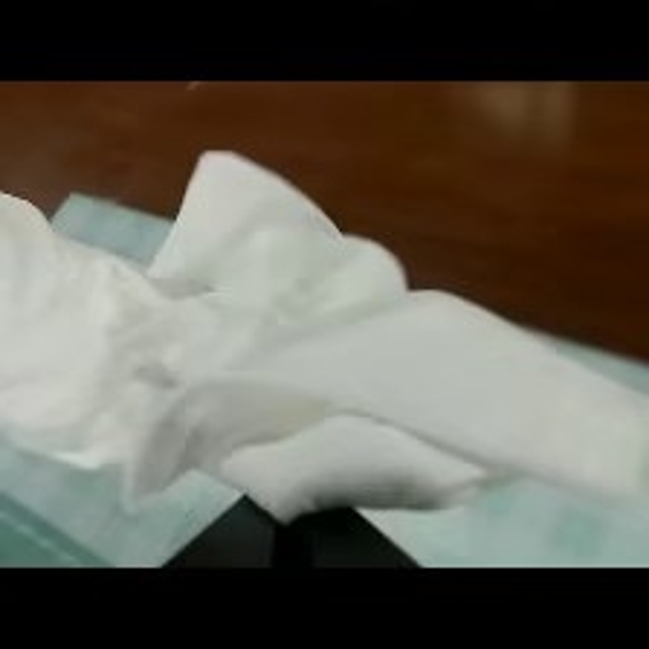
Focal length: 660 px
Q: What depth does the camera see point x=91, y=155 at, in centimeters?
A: 84.3
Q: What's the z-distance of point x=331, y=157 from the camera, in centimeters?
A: 72.0
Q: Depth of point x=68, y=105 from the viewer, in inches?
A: 35.5
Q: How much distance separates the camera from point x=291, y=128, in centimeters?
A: 75.8
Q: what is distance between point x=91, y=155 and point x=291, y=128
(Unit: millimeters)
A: 266
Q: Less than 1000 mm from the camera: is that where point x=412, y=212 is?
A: Yes
